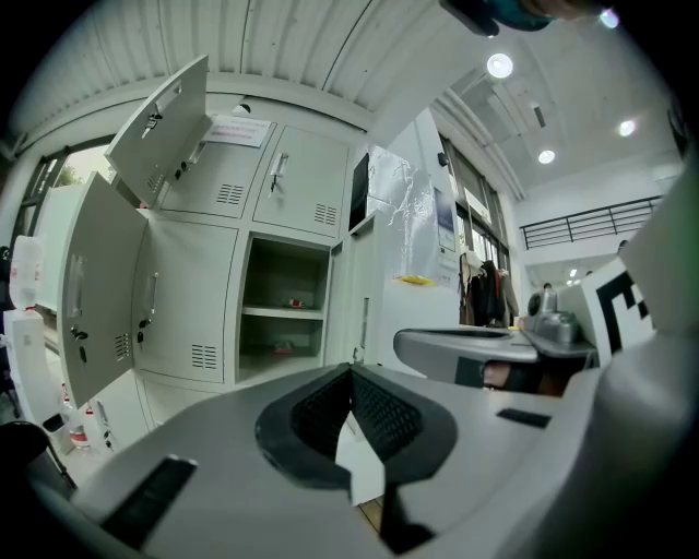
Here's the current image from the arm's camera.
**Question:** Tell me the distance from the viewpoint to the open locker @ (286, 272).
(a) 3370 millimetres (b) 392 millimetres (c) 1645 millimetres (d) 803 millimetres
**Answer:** d

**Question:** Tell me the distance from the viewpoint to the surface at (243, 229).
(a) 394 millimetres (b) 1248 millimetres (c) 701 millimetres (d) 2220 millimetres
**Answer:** a

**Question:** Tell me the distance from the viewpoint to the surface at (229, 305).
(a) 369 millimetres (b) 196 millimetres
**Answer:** a

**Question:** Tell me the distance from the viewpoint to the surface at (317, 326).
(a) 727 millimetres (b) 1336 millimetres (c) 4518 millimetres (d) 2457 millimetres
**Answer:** a

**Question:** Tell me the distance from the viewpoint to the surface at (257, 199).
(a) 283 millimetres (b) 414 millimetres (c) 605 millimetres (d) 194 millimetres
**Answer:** b

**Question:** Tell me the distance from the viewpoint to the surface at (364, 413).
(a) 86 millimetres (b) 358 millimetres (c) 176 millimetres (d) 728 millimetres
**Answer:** a

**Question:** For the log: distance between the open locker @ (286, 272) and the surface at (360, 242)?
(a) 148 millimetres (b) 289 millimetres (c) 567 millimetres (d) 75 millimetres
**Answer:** c

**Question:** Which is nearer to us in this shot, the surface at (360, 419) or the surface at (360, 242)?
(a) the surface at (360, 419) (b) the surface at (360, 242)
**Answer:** a

